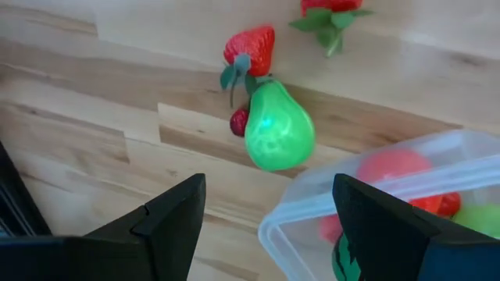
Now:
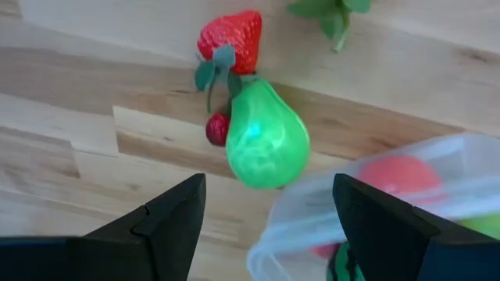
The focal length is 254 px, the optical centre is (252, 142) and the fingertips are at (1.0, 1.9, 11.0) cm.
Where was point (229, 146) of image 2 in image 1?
[246, 135]
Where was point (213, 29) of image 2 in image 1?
[235, 41]
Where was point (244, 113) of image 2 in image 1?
[258, 108]
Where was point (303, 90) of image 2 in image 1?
[313, 90]
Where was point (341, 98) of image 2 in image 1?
[345, 97]
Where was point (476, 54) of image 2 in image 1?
[466, 59]
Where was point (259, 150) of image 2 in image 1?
[269, 137]
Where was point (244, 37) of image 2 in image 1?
[259, 47]
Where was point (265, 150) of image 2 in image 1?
[273, 137]
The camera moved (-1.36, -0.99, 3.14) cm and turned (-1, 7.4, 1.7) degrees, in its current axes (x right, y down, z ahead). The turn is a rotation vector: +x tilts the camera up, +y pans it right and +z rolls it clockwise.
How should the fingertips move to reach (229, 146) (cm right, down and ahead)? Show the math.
Same point in image 1: (246, 135)
Lens distortion: small
Without the rotation = (246, 135) rotated by (1, -7.4, -1.7) degrees = (213, 131)
Parallax in x = 213 − 229 = -16 px
Pixels from centre = 213 − 252 = -39 px
Depth = (focal length × move right − pixels from centre × move ahead) ÷ parallax = (254 × (-1.36) − (-39) × 3.14) ÷ (-16) = (-345.44 − (-122.46)) ÷ (-16) = -222.98 ÷ (-16) = 13.9 cm
Right of the camera = (x − centre x) × depth ÷ focal length = (229 − 252) × 13.9 ÷ 254 = -1.3 cm
Down from the camera = (y − centre y) × depth ÷ focal length = (146 − 142) × 13.9 ÷ 254 = 0.2 cm
From the fingertips = (right, down, depth) − fingertips = (-1.3, 0.2, 13.9) − (1.0, 1.9, 11.0) = (-2.3, -1.7, 2.9) cm
If I closed now, would that point be between the fingertips? no
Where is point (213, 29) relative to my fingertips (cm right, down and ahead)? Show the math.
Same point in image 1: (235, 41)
Lens distortion: small
Without the rotation = (235, 41) rotated by (1, -7.4, -1.7) degrees = (198, 35)
Parallax in x = 198 − 213 = -15 px
Pixels from centre = 198 − 252 = -54 px
Depth = (focal length × move right − pixels from centre × move ahead) ÷ parallax = (254 × (-1.36) − (-54) × 3.14) ÷ (-15) = (-345.44 − (-169.56)) ÷ (-15) = -175.88 ÷ (-15) = 11.7 cm
Right of the camera = (x − centre x) × depth ÷ focal length = (213 − 252) × 11.7 ÷ 254 = -1.8 cm
Down from the camera = (y − centre y) × depth ÷ focal length = (29 − 142) × 11.7 ÷ 254 = -5.2 cm
From the fingertips = (right, down, depth) − fingertips = (-1.8, -5.2, 11.7) − (1.0, 1.9, 11.0) = (-2.8, -7.1, 0.7) cm
If I closed now, would that point be between the fingertips? no
